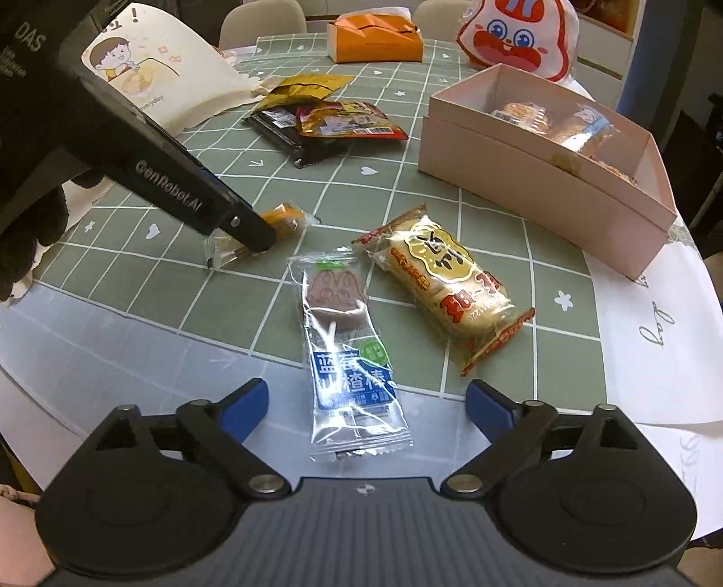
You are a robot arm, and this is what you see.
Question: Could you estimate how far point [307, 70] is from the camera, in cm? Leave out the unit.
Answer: 44.4

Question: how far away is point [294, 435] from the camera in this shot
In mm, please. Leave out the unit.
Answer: 147

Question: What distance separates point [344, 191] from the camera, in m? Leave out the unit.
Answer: 0.245

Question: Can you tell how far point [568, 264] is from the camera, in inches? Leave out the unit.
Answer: 8.0

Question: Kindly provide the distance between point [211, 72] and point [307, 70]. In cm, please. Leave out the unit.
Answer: 17.7

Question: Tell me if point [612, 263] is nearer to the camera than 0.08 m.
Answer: no

